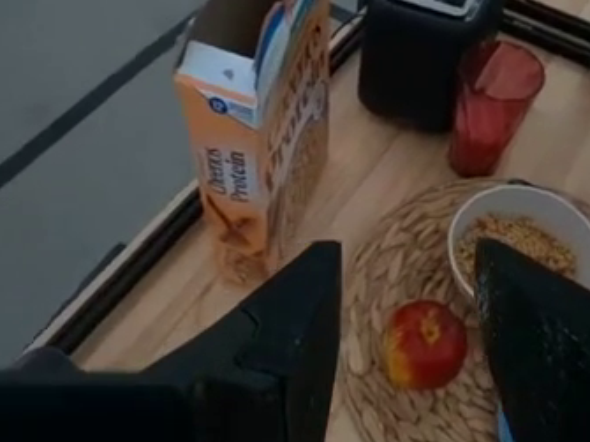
Let's figure out how wide the red apple is. -> 0.070 m
How far is the red apple from me, looking through this camera? -> 0.491 m
Estimate the camera's range to the box. -> 0.342 m
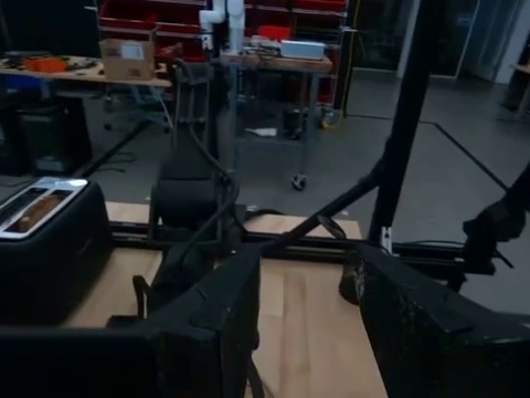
Let's figure out how wide the box at (128, 54) is. -> 0.375 m
How far is the box at (128, 54) from me, looking through this camera? -> 2.665 m
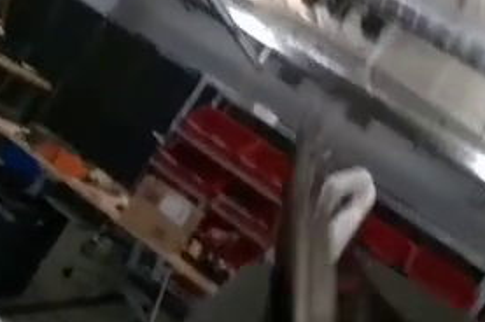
How far is the box at (160, 216) from me, looking through this camera? -> 2.966 m
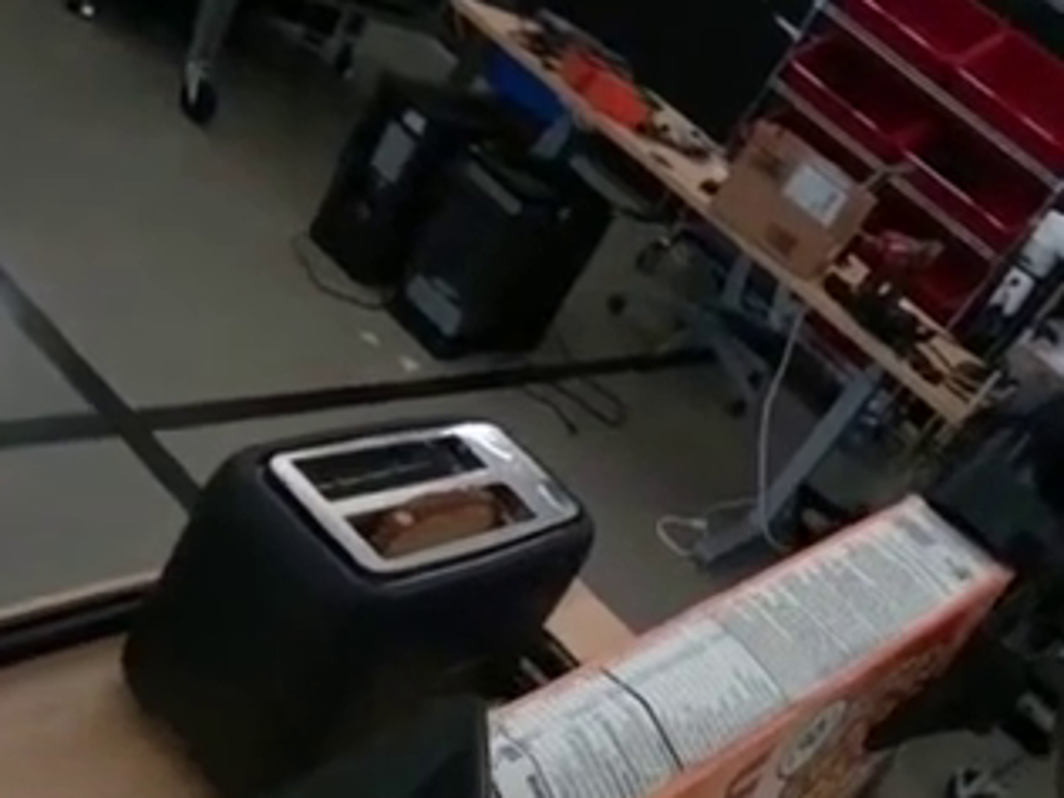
How far is the box at (796, 203) from me, looking through this camera? -> 2.869 m
